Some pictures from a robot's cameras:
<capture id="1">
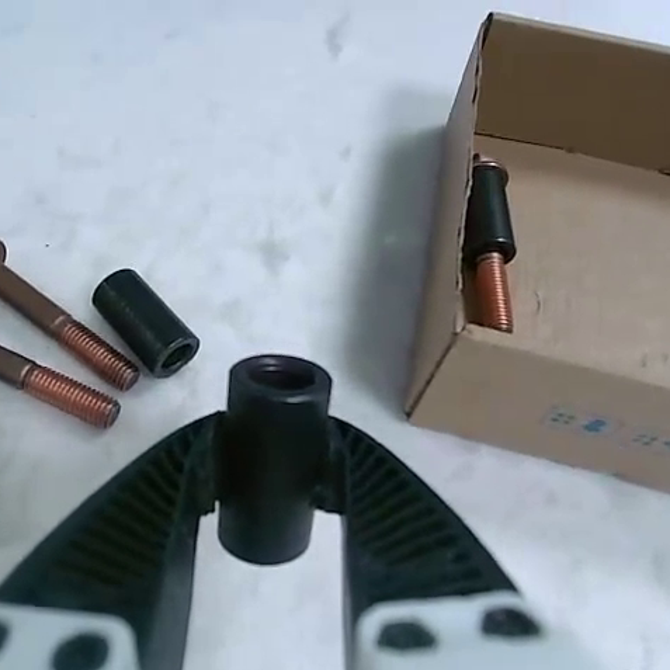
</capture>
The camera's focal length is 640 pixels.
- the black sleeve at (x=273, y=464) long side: 4 cm
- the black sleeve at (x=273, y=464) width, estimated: 2 cm
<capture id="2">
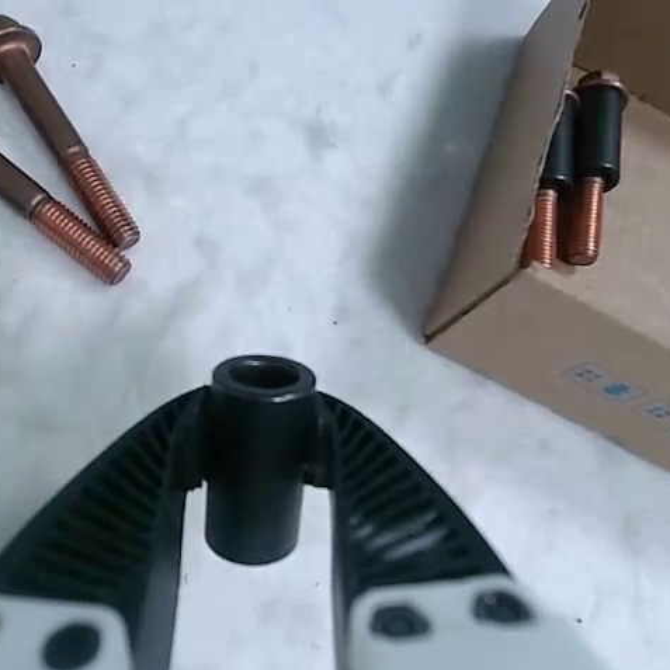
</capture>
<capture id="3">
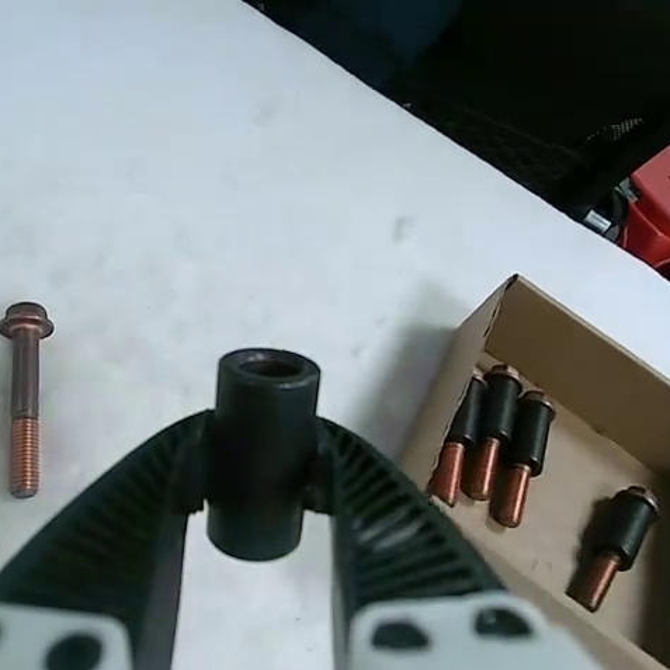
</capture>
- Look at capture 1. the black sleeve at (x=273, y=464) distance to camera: 11 cm
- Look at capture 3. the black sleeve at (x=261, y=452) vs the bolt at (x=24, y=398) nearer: the black sleeve
